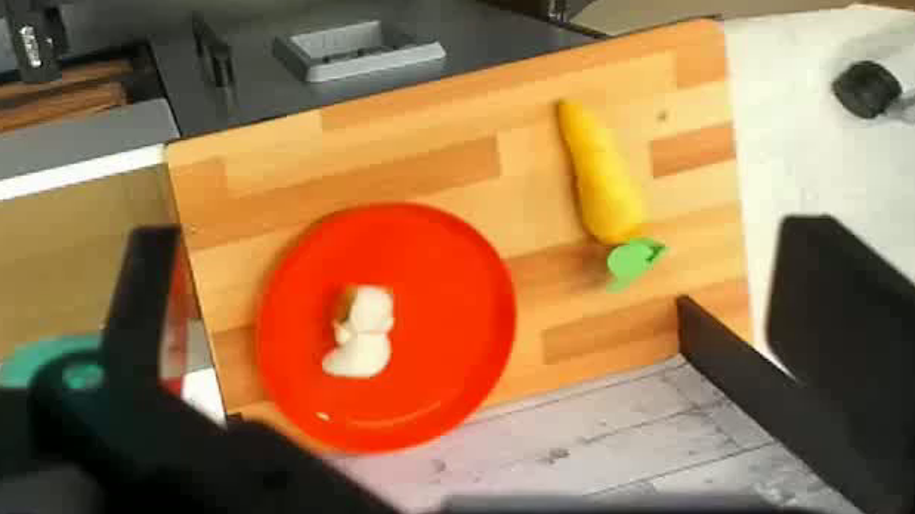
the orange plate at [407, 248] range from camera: 75 cm
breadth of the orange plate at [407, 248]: 18 cm
